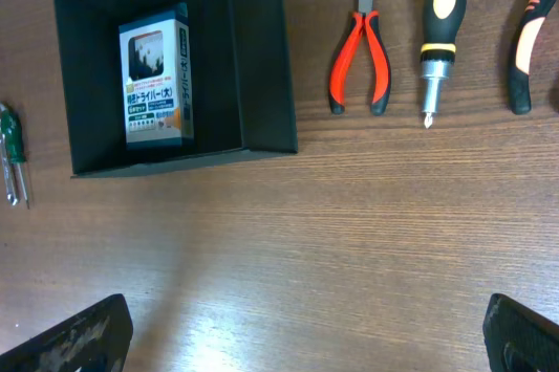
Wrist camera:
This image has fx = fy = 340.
To put the box at 154,36 at the image centre by turning the camera, should the camera turn left or right?
Answer:
Left
Which way should the camera turn, right or left, for the box at 154,36 to still be visible after whatever is at the centre of the current view has left the frame?
Answer:
Left
